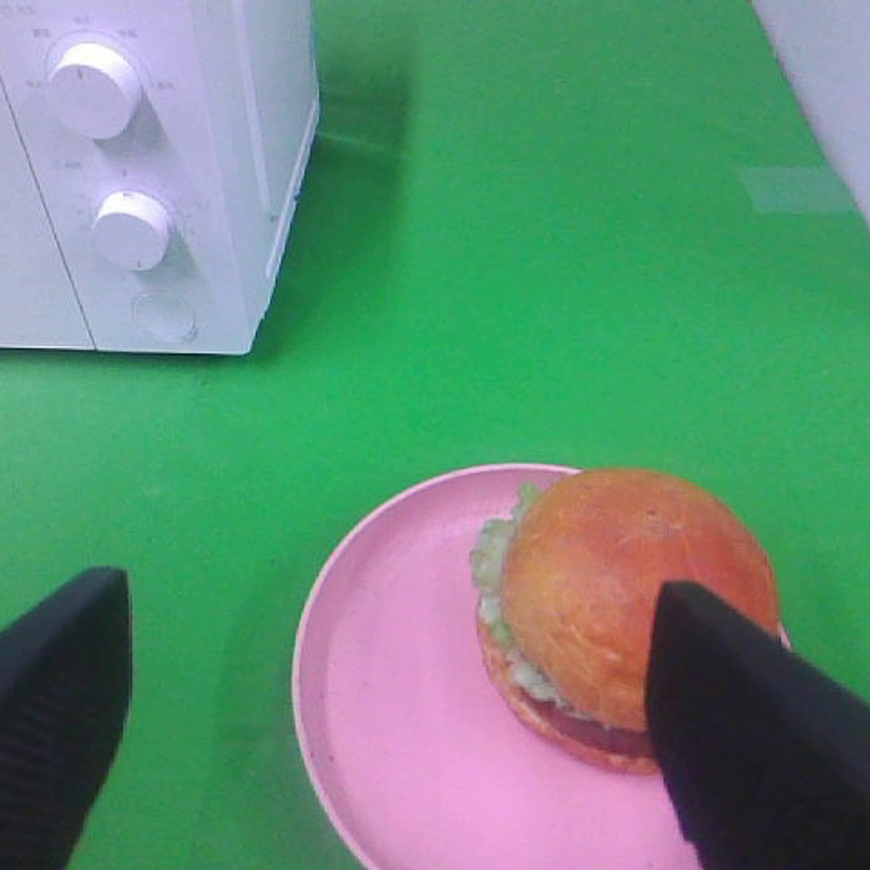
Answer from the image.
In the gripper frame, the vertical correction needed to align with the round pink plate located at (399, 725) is 18.9 centimetres down.
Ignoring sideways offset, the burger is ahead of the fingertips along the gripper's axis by 16.3 centimetres.
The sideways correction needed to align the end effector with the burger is 7.8 centimetres right.
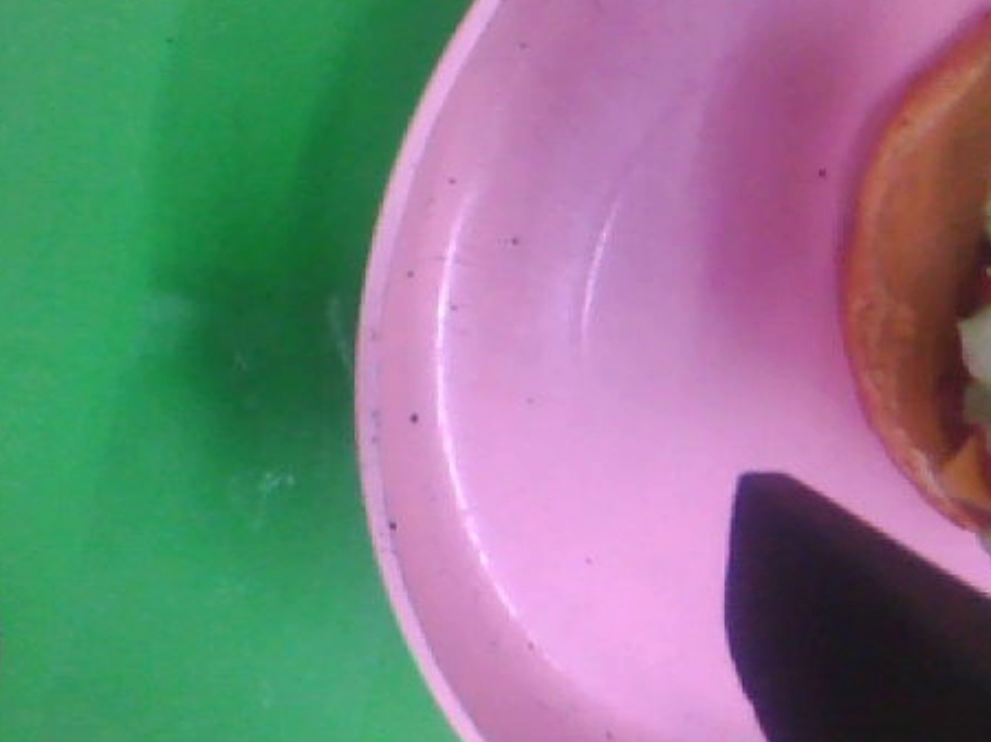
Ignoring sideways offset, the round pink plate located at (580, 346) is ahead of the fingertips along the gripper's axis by 6.8 centimetres.
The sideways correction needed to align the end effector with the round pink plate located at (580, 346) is 4.2 centimetres right.
